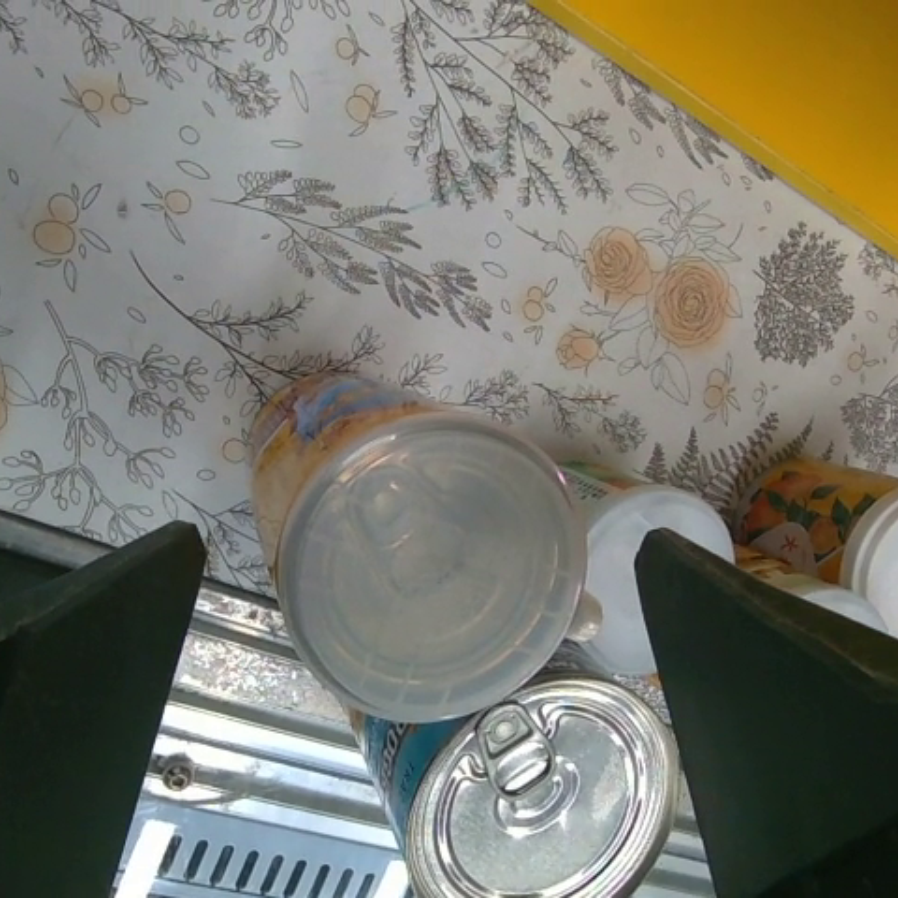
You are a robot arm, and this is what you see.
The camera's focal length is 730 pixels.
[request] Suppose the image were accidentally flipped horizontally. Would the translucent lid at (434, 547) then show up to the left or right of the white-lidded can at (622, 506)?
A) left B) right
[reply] B
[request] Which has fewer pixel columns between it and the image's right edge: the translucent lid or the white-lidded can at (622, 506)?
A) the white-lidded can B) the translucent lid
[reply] A
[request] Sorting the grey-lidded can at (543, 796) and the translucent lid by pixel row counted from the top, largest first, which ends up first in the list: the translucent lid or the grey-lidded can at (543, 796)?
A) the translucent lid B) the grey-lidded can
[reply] B
